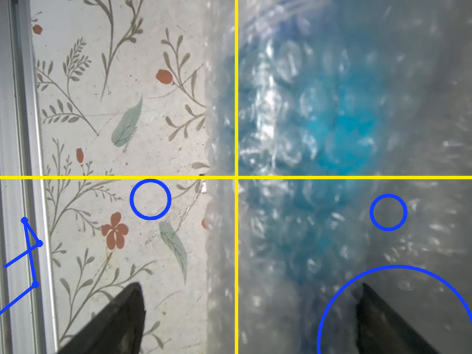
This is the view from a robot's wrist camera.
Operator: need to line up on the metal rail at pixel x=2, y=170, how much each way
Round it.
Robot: left: 7 inches; up: 0 inches
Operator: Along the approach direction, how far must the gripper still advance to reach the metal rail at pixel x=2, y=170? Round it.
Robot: roughly 3 inches
